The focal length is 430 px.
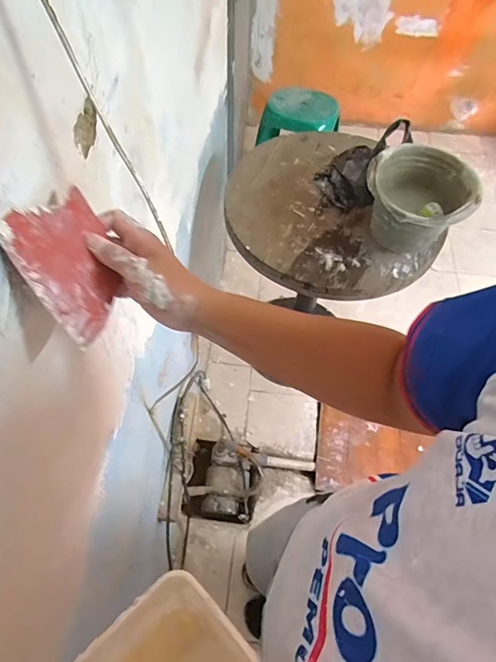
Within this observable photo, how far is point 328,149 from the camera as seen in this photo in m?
1.313

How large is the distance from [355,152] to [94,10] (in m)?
0.821

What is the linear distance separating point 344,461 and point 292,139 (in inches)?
43.55

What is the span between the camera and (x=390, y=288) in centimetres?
103.1

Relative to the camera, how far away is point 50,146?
388 millimetres

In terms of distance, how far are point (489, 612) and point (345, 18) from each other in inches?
111.60

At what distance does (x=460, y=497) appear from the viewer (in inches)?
9.10

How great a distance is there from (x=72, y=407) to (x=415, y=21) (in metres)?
2.723

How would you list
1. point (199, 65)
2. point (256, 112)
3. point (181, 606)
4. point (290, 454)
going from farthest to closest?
1. point (256, 112)
2. point (290, 454)
3. point (199, 65)
4. point (181, 606)

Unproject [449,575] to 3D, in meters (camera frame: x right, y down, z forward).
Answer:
(0.105, 0.128, 0.222)

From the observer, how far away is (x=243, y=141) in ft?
8.352

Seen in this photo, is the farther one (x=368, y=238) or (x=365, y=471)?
(x=365, y=471)

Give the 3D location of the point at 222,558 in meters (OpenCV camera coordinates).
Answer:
(-0.080, 0.720, 1.331)

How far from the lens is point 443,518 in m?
0.239

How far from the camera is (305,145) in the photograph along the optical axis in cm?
130.8

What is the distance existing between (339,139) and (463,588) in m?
1.357

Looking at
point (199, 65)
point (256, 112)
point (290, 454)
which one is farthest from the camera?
point (256, 112)

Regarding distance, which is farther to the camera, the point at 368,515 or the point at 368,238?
the point at 368,238

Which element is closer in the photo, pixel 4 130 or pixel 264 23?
pixel 4 130

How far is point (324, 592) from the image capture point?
33.8cm

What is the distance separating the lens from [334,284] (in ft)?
3.310

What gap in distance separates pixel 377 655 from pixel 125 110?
2.063 feet

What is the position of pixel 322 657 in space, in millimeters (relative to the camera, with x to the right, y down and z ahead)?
(55, 239, 308)
